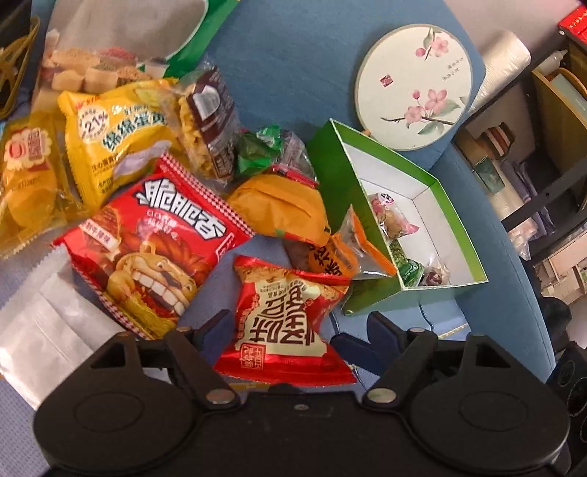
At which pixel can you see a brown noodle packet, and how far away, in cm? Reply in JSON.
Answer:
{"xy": [209, 121], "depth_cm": 16.9}

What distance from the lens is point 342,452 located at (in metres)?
0.04

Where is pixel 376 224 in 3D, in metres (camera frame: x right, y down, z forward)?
(0.064, -0.024, 0.227)

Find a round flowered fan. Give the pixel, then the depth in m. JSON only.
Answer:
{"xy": [415, 88], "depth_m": 0.300}

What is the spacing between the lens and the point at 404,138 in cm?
36.9

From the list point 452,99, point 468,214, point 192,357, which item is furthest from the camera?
point 468,214

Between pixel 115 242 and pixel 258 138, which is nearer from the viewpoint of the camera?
pixel 115 242

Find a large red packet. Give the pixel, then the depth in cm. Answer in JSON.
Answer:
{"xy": [154, 242], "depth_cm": 14.0}

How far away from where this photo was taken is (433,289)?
245mm

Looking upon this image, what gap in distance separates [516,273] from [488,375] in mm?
413

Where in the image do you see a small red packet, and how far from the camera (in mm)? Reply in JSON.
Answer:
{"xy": [286, 323], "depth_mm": 153}

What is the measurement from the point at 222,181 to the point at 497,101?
0.70 m

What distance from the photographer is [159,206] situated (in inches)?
5.95

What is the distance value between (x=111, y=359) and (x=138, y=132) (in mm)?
139

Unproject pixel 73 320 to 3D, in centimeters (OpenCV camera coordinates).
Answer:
(-10.0, 3.0, 8.7)

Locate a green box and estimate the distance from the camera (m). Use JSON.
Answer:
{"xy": [444, 206], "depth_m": 0.442}

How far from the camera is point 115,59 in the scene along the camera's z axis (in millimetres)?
125

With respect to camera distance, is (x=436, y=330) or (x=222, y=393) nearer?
(x=222, y=393)

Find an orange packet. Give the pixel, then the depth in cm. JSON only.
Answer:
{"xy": [283, 206], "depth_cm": 20.3}

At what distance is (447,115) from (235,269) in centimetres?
38.8

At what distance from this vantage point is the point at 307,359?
14.5cm

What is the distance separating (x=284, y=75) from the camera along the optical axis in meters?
0.26

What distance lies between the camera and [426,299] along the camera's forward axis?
300mm
